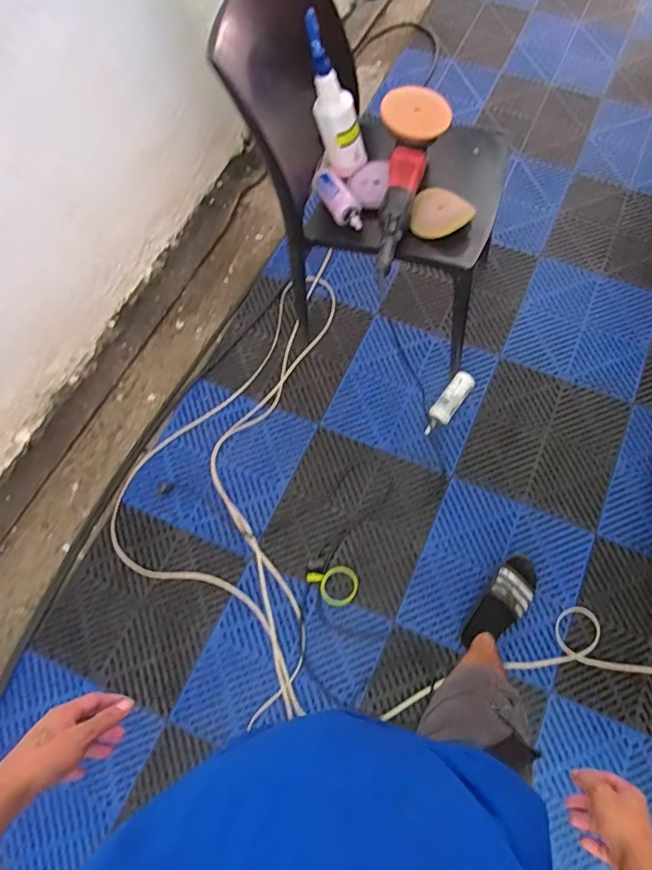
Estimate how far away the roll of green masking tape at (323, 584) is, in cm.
128.5
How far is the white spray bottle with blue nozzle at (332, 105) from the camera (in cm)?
109.4
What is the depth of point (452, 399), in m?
1.40
